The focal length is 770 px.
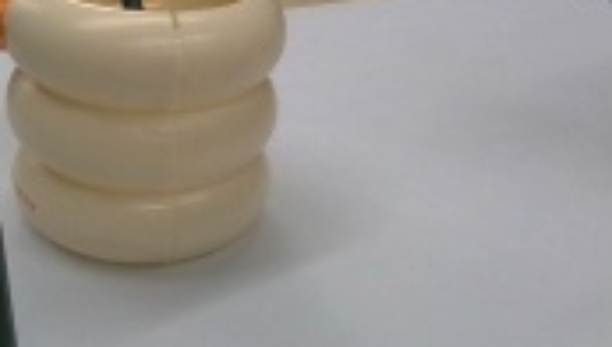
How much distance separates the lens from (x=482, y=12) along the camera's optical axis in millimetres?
617

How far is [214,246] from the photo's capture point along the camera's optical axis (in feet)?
0.976

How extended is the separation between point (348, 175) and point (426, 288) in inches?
3.44

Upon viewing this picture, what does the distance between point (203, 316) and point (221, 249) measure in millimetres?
41

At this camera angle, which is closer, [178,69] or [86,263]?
[178,69]

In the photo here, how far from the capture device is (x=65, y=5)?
0.813ft

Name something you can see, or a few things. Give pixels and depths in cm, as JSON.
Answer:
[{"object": "holder", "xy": [143, 107], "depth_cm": 25.5}]

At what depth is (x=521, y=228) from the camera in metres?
0.347

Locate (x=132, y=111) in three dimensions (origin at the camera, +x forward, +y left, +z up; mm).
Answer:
(256, 58, 21)

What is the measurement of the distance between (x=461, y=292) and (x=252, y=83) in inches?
4.55

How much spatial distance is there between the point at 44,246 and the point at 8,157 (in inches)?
2.79

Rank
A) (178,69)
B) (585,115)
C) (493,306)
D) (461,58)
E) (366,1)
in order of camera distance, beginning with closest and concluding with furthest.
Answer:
(178,69), (493,306), (585,115), (461,58), (366,1)

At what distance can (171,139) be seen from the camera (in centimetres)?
26.4

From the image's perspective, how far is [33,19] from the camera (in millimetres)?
250

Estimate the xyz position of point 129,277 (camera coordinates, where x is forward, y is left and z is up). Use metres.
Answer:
(0.288, 0.067, -0.039)

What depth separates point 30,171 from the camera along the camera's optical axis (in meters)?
0.289

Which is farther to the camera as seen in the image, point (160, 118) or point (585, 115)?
point (585, 115)

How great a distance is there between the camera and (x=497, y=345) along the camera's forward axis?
278mm
